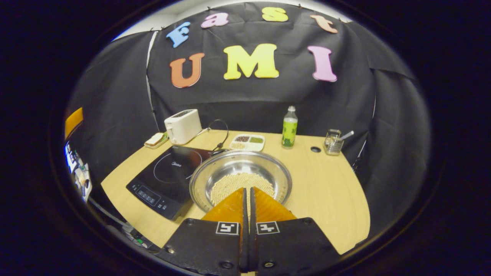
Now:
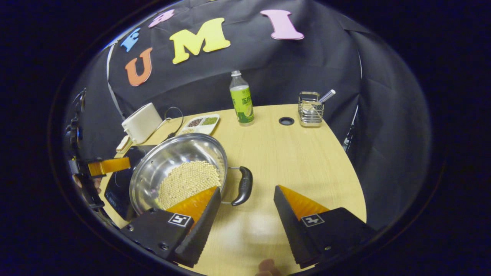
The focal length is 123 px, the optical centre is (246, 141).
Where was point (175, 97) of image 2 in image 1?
[217, 111]
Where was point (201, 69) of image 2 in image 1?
[249, 91]
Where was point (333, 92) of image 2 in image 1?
[352, 132]
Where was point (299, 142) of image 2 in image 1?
[325, 164]
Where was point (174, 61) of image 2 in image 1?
[225, 76]
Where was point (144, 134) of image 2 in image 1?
[186, 137]
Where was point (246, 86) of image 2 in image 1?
[296, 120]
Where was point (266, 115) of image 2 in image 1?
[301, 142]
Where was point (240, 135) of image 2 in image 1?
[284, 156]
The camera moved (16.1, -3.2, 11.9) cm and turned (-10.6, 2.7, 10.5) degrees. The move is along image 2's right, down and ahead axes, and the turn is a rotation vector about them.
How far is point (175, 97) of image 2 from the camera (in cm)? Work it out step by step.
Same point in image 1: (217, 111)
Lens distortion: too large to triangulate
Estimated depth ≈ 64.8 cm
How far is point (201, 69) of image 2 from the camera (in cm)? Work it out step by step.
Same point in image 1: (249, 91)
Lens distortion: too large to triangulate
Estimated depth ≈ 53.6 cm
